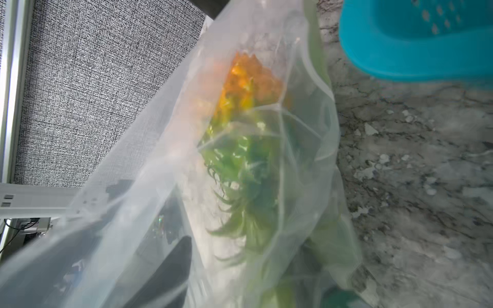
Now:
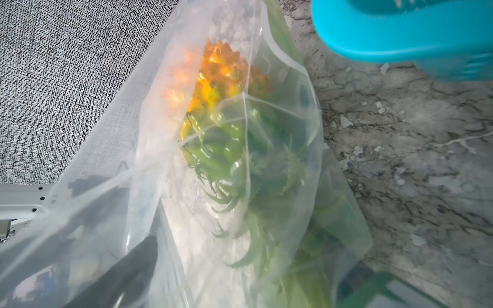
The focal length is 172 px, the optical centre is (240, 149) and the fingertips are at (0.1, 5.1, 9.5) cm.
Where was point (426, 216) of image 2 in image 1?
[461, 228]
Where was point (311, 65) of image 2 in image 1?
[334, 74]
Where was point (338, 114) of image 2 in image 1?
[363, 122]
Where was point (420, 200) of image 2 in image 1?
[453, 211]
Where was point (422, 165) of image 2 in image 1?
[455, 176]
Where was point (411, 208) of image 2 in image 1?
[444, 219]
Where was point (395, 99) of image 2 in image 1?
[423, 107]
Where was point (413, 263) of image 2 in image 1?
[447, 277]
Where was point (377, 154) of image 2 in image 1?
[404, 163]
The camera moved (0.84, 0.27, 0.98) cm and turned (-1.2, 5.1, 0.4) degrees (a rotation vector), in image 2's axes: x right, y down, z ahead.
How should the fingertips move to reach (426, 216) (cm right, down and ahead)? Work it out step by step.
Same point in image 1: (461, 228)
Lens distortion: small
With the camera's turn undone = (461, 228) rotated by (1.2, -5.1, -0.4) degrees = (423, 215)
Shift in x = 423 - 426 = -3 px, too small to triangulate
Estimated depth ≈ 11.0 cm
Right of the camera ≈ 11.9 cm
Down from the camera ≈ 4.0 cm
From the fingertips = (right, down, depth) - fingertips = (11.9, 4.0, 11.0) - (0.1, 5.1, 9.5) = (11.8, -1.1, 1.5) cm
Between the fingers? no
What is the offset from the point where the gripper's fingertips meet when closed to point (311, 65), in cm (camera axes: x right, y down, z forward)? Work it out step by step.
Same point in image 1: (334, 74)
Lens distortion: small
With the camera's turn undone = (334, 74) rotated by (1.2, -5.1, -0.4) degrees = (315, 72)
Shift in y = 72 - 65 = 7 px, too small to triangulate
Estimated depth ≈ 18.7 cm
Right of the camera ≈ 7.8 cm
Down from the camera ≈ -8.5 cm
From the fingertips = (right, down, depth) - fingertips = (7.8, -8.5, 18.7) - (0.1, 5.1, 9.5) = (7.7, -13.6, 9.2) cm
Between the fingers? no
